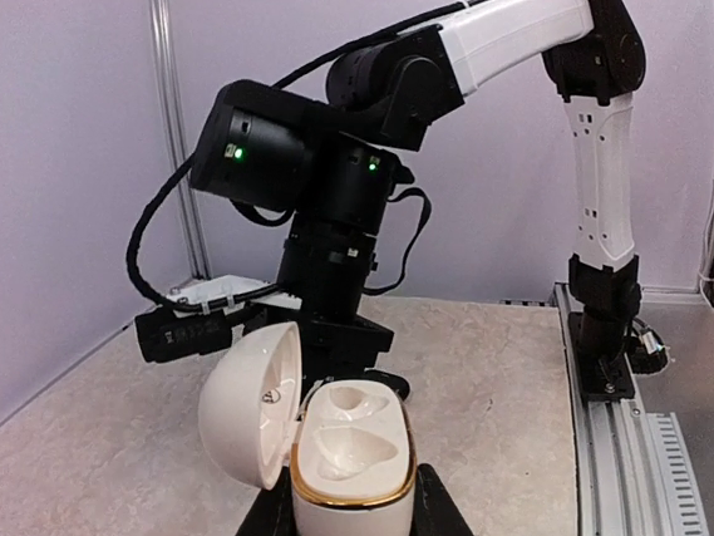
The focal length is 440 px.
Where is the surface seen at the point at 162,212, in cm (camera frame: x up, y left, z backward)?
(11.3, 40.0, -84.9)

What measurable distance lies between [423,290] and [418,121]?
0.601 m

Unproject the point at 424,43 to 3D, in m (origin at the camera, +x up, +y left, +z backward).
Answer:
(0.137, -0.042, -0.246)

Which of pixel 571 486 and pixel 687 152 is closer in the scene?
pixel 571 486

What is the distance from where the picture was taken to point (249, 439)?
6.8cm

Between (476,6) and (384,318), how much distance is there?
49.2 centimetres

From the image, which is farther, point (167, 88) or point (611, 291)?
point (167, 88)

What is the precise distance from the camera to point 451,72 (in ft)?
0.832

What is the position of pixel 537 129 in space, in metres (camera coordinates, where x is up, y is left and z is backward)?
(0.219, -0.289, -0.646)

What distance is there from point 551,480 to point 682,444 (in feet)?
0.528

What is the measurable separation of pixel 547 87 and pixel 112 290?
820 millimetres

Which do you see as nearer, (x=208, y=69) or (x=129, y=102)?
(x=129, y=102)

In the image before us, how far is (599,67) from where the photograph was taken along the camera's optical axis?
33.4 cm

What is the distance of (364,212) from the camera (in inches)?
10.46

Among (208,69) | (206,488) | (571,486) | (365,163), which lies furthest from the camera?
(208,69)

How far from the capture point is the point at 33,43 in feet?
1.617

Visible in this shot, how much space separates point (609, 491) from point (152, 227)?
855 millimetres

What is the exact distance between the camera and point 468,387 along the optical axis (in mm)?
513

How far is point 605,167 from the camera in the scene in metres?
0.390

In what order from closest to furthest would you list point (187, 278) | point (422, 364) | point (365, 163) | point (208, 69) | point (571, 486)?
point (365, 163), point (571, 486), point (422, 364), point (208, 69), point (187, 278)

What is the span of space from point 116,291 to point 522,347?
0.689 metres

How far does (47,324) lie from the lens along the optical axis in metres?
0.581

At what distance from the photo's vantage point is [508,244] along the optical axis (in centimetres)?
73.7
